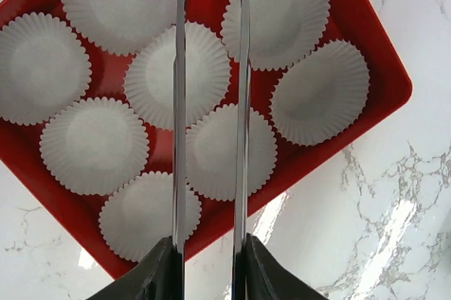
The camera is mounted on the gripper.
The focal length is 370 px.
**How wide do my fingers need to spread to hold the paper cups? Measure in cm. Round it. Format: JSON**
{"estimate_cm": 8}

**Estimate depth: the paper cups. Measure in cm. Round it. Format: JSON**
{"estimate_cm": 27}

